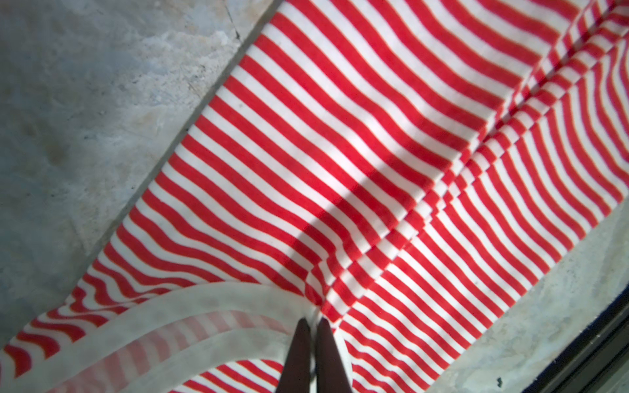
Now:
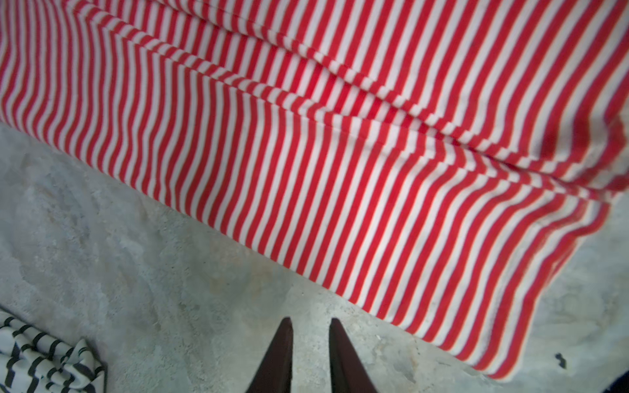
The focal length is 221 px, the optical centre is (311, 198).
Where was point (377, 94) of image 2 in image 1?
moved
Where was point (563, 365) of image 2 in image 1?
[500, 385]
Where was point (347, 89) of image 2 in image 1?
moved
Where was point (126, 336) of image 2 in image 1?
out of view
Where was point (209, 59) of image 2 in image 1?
moved
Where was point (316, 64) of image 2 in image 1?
moved
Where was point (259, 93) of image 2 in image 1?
moved
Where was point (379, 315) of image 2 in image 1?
moved
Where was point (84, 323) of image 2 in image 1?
out of view
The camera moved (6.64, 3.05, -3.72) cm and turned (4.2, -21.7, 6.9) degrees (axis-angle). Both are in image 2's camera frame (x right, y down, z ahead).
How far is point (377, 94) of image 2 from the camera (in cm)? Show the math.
Same point in image 1: it moved, so can't triangulate
Estimated depth ~ 12.1 cm
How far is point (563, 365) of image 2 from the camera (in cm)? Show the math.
Same point in image 1: (500, 385)
Lens distortion: small, but non-square pixels can throw off triangulation
Estimated depth ~ 12.9 cm
